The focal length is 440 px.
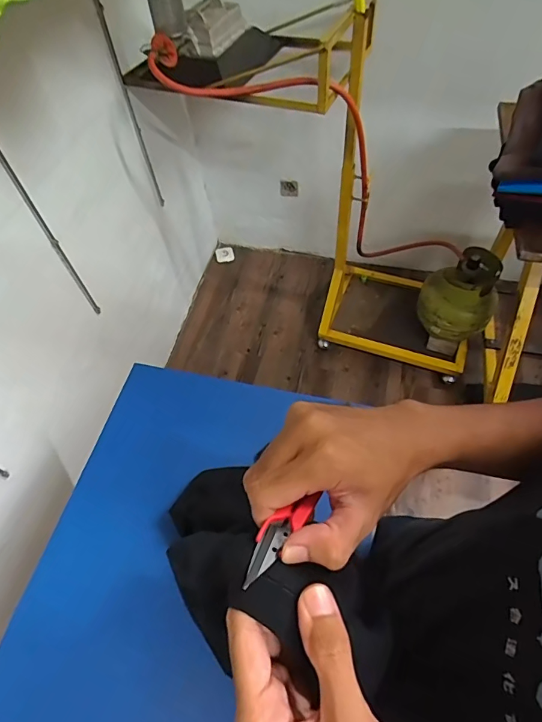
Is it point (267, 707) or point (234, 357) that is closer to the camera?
point (267, 707)

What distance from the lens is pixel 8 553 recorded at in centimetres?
109.2

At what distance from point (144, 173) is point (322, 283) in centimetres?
88.3

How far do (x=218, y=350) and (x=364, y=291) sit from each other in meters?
0.696

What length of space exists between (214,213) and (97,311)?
3.086ft

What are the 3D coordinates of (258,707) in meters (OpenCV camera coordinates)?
(-0.005, 0.154, 0.194)

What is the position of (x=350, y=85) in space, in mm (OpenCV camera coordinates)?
(208, -721, 1147)

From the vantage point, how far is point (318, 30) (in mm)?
1301

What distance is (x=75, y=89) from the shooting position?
1.099m

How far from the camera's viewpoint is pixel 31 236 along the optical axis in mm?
1015

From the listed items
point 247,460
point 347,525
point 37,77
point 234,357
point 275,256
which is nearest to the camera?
point 347,525

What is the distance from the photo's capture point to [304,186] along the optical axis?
1.803 metres

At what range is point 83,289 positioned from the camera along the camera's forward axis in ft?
4.023

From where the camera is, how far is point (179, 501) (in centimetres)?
67.0

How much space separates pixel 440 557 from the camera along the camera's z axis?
14.92 inches

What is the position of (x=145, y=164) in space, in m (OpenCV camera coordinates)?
(-0.410, -0.644, 1.432)

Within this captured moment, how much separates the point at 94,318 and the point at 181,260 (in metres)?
0.618

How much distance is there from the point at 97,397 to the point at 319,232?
4.036ft

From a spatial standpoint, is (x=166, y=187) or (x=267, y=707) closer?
(x=267, y=707)

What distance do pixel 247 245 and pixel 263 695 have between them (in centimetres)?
209.8

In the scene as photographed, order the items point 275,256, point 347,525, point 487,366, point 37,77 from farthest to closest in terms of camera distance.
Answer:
point 275,256, point 487,366, point 37,77, point 347,525

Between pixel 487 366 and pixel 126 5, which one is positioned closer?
pixel 126 5

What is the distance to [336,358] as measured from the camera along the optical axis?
1760 millimetres
